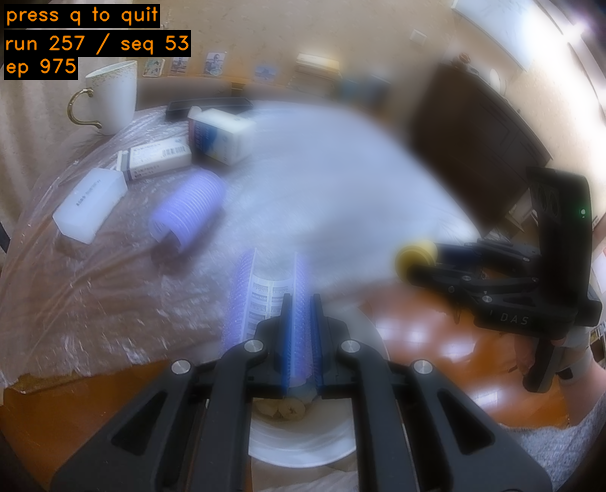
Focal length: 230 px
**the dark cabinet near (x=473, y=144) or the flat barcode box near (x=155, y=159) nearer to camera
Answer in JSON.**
{"value": "flat barcode box"}

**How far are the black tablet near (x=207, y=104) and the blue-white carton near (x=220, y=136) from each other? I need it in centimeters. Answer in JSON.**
{"value_cm": 16.5}

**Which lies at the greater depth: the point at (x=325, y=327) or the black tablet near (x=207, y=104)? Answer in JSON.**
{"value": "black tablet near (x=207, y=104)"}

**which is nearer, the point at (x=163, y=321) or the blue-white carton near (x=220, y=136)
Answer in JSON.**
{"value": "point at (x=163, y=321)"}

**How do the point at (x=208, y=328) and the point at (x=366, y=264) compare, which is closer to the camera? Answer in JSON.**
{"value": "point at (x=208, y=328)"}

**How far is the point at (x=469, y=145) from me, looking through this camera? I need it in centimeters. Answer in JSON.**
{"value_cm": 82.7}

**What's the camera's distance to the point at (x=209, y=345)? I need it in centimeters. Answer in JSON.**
{"value_cm": 13.5}

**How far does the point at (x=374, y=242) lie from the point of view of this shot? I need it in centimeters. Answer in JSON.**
{"value_cm": 22.8}

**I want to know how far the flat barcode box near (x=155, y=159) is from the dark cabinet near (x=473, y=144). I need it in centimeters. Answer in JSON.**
{"value_cm": 123.8}

